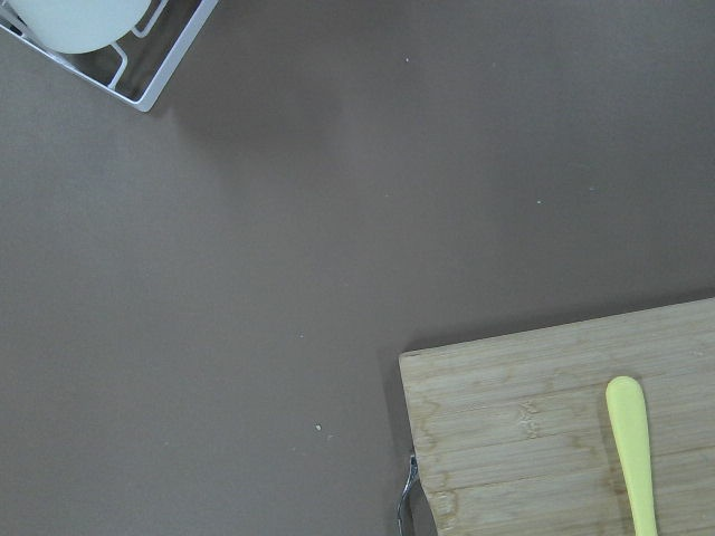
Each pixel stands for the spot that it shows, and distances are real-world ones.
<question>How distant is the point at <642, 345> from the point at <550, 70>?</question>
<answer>Roughly 20 centimetres in a straight line.</answer>
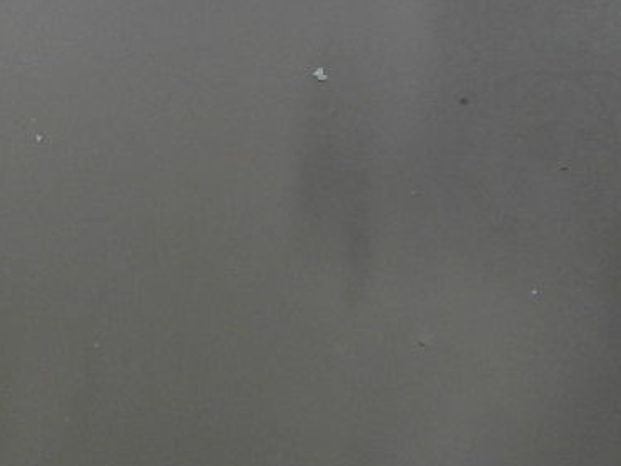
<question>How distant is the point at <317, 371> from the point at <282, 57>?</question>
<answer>Roughly 13 centimetres in a straight line.</answer>
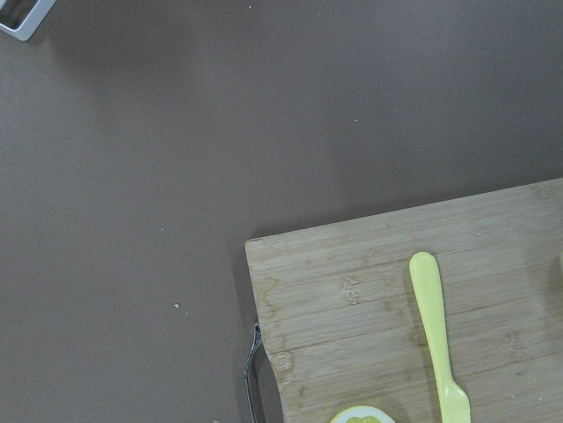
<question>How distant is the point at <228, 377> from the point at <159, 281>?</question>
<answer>Roughly 9 centimetres in a straight line.</answer>
